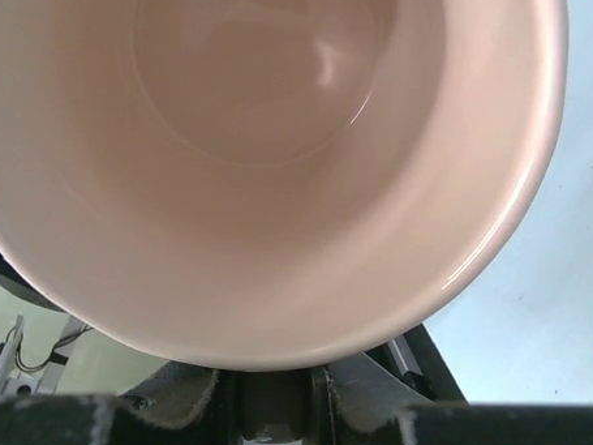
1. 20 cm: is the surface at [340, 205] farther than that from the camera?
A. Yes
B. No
B. No
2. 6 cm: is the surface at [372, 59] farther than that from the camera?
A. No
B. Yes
B. Yes
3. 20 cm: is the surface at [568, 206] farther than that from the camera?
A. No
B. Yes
B. Yes
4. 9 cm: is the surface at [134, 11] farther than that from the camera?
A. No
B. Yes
B. Yes
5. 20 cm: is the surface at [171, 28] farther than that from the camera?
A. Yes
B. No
B. No
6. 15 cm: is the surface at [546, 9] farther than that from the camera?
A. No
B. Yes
A. No
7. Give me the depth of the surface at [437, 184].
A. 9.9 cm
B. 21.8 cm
A. 9.9 cm
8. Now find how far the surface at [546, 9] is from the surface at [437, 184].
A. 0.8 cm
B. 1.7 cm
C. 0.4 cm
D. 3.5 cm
D. 3.5 cm
